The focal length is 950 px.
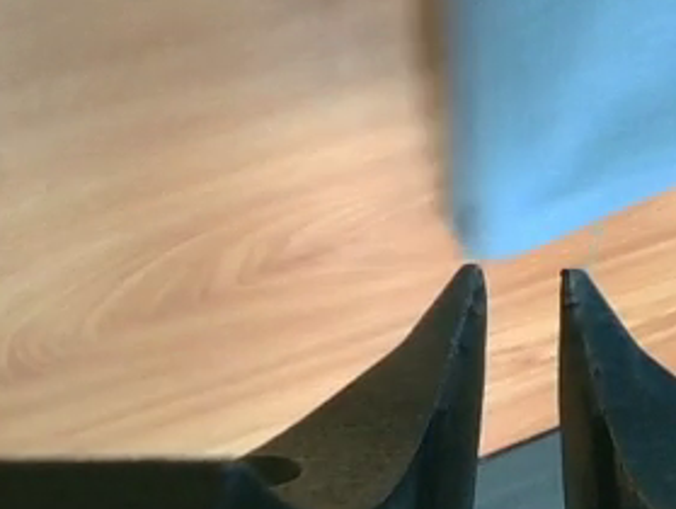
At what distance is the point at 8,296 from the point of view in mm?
176

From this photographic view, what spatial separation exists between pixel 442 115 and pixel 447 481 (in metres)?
0.102

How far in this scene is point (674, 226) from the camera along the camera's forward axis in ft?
0.807

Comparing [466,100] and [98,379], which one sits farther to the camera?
[98,379]

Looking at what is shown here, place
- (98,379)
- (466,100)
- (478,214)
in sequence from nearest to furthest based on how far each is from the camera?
1. (466,100)
2. (478,214)
3. (98,379)

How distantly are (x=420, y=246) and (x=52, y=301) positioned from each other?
0.073m

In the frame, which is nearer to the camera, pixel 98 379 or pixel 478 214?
pixel 478 214

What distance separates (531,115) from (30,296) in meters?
0.093

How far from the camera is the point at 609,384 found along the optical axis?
0.094m

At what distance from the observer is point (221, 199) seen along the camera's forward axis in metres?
0.172

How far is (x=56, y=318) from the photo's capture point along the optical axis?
18.6 cm

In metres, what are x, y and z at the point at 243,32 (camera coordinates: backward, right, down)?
(-0.140, -0.013, -0.032)

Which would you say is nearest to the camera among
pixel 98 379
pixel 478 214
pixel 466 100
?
pixel 466 100

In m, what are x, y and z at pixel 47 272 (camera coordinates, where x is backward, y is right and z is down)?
(-0.174, -0.048, 0.002)

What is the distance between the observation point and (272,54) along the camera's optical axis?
0.477ft

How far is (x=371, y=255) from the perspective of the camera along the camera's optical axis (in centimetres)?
20.5

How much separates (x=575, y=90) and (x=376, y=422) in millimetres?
76

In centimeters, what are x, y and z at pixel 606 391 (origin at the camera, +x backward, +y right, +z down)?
(-9.3, 2.7, 1.4)

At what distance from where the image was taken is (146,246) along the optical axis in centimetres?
17.7

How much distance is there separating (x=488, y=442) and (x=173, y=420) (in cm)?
14.0

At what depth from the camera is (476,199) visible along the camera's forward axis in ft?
0.601

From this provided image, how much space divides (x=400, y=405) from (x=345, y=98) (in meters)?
0.078
